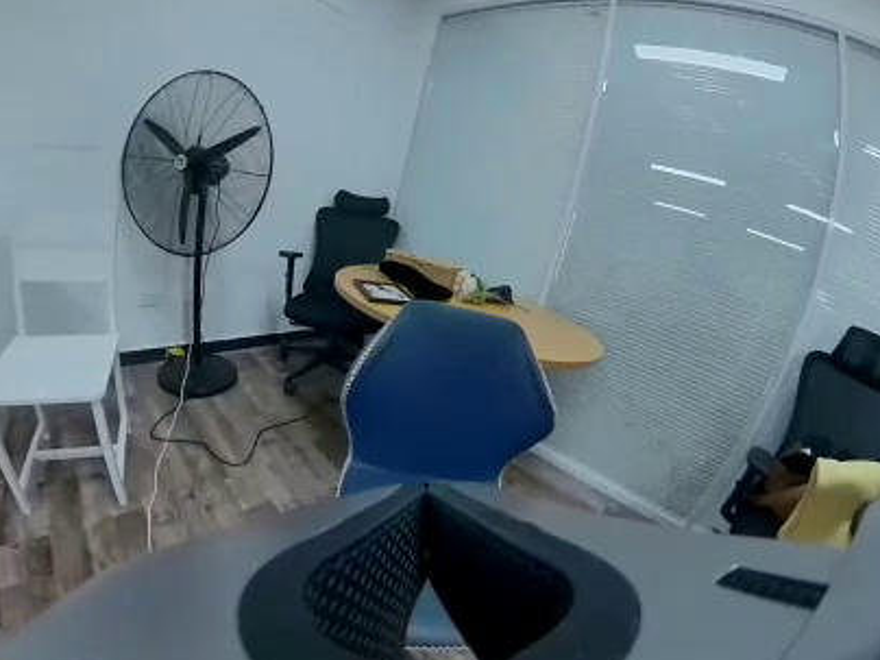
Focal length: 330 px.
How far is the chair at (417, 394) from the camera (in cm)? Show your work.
Physical span ≈ 43.6 cm
Opposite edges: (341, 401), (548, 384)
Apparent span = √((548 - 341)² + (401 - 384)²) = 208 px
Depth = focal length · physical span / apparent span = 330 · 43.6 / 208 = 69.2 cm
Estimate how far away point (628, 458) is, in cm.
131.5
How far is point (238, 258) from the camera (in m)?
1.67
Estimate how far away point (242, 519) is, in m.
0.88
